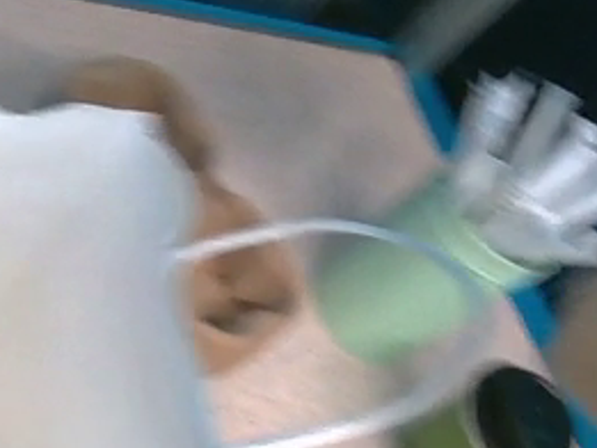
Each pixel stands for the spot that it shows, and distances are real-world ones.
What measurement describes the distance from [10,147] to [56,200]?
3.9cm

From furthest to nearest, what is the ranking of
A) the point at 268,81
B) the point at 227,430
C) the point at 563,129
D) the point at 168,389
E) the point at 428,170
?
the point at 428,170, the point at 268,81, the point at 563,129, the point at 227,430, the point at 168,389

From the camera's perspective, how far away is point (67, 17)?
74.0 centimetres

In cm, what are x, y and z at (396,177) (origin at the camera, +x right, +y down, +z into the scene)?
(9.4, -4.5, 90.7)

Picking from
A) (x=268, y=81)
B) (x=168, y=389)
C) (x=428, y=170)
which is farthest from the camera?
(x=428, y=170)

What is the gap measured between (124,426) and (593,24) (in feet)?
2.494

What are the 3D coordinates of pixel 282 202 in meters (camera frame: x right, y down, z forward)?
(-0.016, -0.018, 0.779)

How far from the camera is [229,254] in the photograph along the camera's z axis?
0.591m

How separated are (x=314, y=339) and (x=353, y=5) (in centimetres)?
42.8

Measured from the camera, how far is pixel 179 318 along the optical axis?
0.975 ft

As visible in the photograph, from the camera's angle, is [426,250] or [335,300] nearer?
[426,250]

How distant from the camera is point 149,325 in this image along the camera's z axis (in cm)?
30.5

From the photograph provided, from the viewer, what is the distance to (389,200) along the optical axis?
877mm

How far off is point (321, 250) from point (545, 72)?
355 millimetres

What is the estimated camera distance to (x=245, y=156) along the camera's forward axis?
0.782 metres

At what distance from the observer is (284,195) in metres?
0.787

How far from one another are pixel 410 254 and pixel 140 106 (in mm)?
221

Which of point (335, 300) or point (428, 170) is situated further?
point (428, 170)

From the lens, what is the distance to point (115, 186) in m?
0.319

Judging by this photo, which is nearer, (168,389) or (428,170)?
(168,389)

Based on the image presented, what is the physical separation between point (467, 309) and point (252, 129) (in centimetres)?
25.6

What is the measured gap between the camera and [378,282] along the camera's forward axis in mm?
686

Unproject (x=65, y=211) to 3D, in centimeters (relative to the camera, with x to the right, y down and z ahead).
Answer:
(-9.0, -0.5, 33.5)
